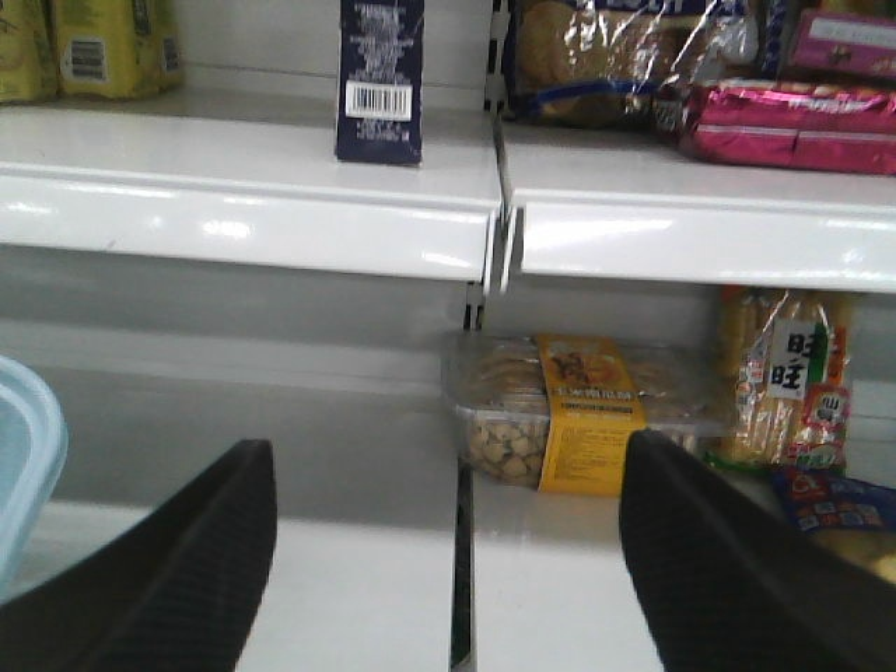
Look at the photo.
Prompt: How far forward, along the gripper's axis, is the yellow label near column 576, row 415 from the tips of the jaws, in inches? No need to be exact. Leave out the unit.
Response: 14

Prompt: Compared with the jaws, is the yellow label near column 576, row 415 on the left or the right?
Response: right

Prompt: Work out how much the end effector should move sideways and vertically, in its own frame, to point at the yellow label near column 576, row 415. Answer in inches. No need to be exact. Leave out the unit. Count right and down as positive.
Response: [4, 8]

